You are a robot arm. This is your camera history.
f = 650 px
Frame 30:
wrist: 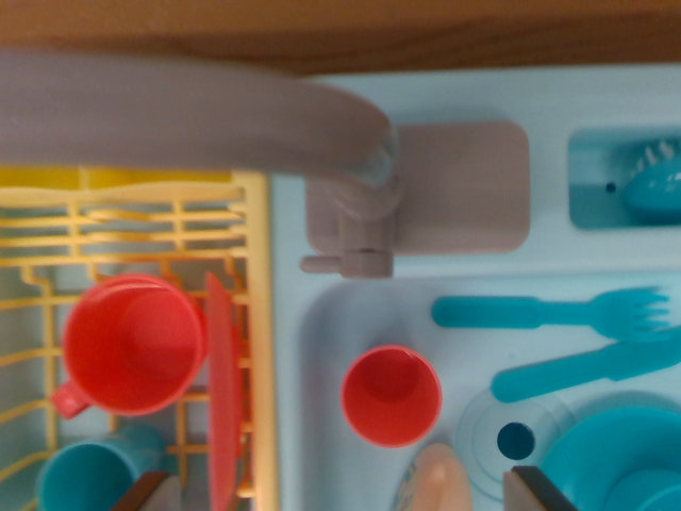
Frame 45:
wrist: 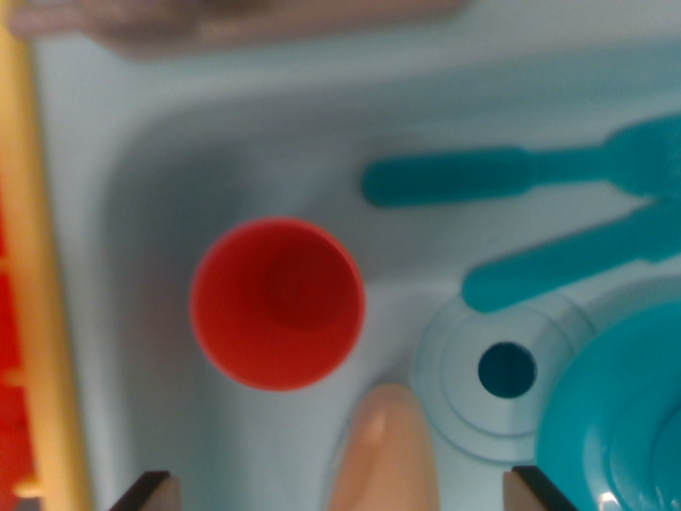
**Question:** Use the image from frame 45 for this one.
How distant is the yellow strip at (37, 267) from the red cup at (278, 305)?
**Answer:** It's about 78 mm.

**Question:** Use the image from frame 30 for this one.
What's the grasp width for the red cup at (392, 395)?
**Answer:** Something like 41 mm.

